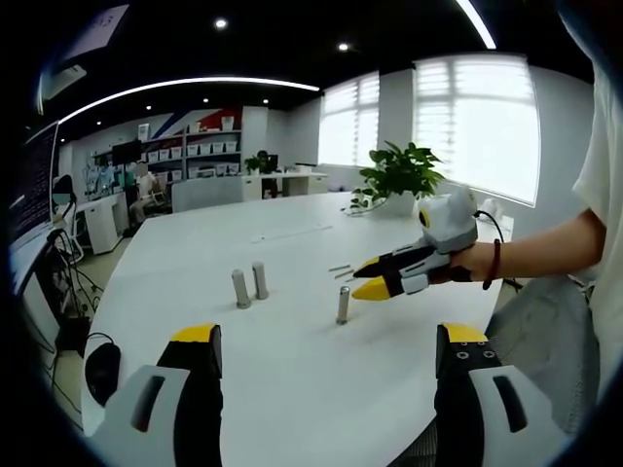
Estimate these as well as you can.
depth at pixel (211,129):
4.016 meters
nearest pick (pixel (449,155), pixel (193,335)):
pixel (193,335)
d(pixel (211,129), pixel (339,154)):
3.260 meters
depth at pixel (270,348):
0.239 meters
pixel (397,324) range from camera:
0.290 meters
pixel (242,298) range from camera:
0.306 meters
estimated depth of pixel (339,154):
3.848 meters
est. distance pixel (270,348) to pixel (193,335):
0.186 meters
